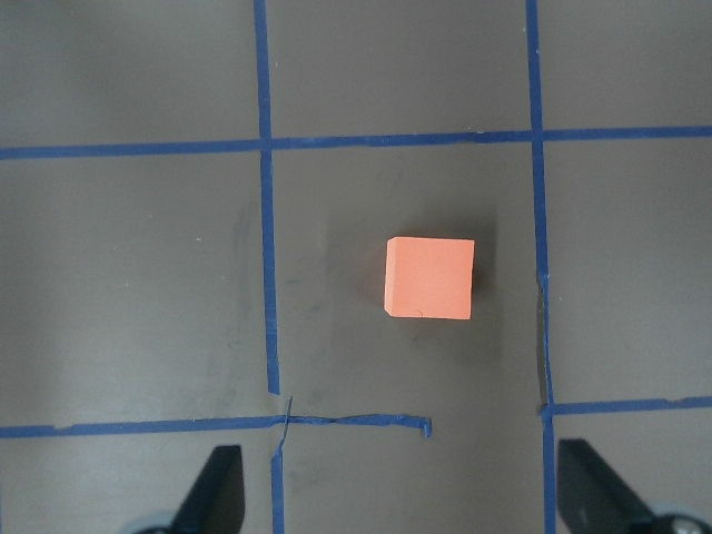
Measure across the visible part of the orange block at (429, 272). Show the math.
Real size ≈ 5.9 cm
Edges: (427, 317), (431, 239)
Apparent size = √((431 - 427)² + (317 - 239)²) = 78 px
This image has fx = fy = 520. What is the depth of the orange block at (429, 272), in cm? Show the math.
Depth = focal length × real size / apparent size = 520 × 5.9 / 78 = 39.3 cm
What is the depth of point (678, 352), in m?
0.45
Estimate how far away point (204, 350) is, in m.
0.45
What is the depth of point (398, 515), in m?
0.45
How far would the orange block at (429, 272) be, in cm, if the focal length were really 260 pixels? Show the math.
Depth = focal length × real size / apparent size = 260 × 5.9 / 78 = 19.7 cm
